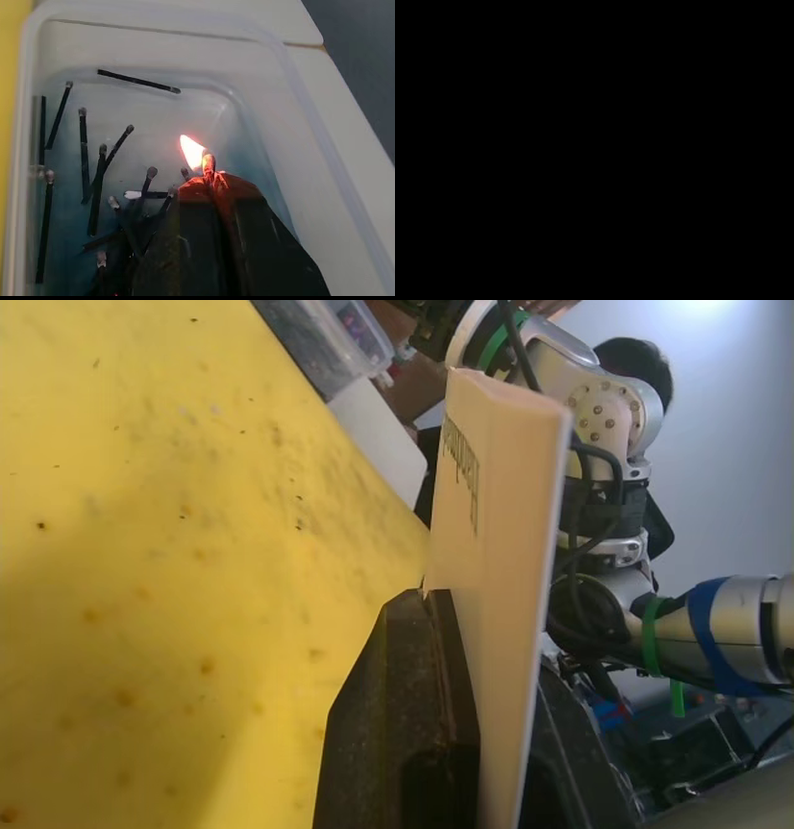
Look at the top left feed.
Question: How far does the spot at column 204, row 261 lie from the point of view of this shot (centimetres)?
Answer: 6.4 centimetres

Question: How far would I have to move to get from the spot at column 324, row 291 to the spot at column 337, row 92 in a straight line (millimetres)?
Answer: 261 millimetres

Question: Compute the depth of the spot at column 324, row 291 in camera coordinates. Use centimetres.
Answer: 6.4 centimetres

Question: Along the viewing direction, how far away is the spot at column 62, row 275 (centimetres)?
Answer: 15.1 centimetres

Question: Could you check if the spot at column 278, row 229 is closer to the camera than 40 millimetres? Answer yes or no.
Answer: no

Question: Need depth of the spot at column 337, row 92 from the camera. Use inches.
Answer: 11.8 inches

